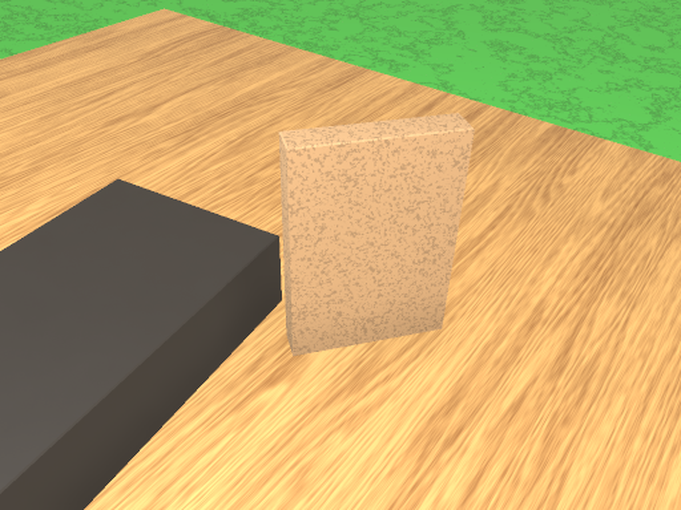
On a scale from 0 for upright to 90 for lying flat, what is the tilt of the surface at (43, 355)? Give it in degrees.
90
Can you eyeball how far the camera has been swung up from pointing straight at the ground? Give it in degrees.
52
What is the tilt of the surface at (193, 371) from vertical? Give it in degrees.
0
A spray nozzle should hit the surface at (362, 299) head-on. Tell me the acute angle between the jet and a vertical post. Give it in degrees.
90
